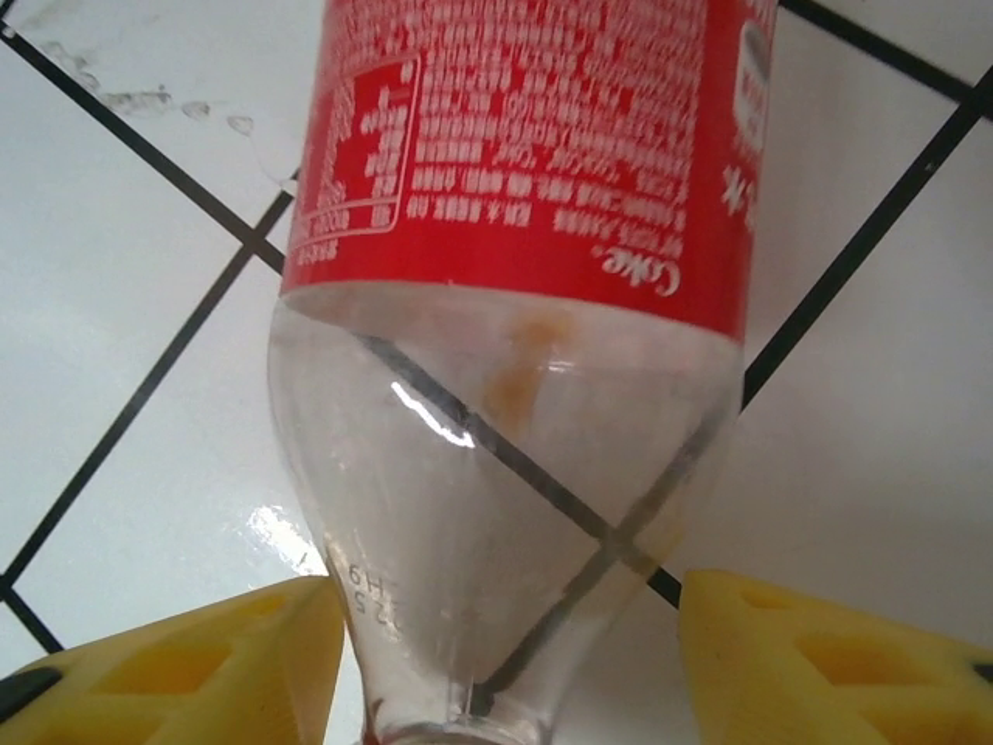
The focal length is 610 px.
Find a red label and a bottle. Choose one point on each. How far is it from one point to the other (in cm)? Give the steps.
Red label: at (563, 148), depth ≈ 5.9 cm
Bottle: at (574, 270), depth ≈ 5.9 cm
Difference in the image plane ≈ 1.2 cm
Depth difference = 5.9 − 5.9 = 0.0 cm
Straight-line distance = √(difference in the image plane² + depth difference²) = √(1.2² + 0.0²) = 1.2 cm
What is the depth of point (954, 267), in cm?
10.4
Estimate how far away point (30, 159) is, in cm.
15.0
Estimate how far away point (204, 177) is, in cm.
13.9
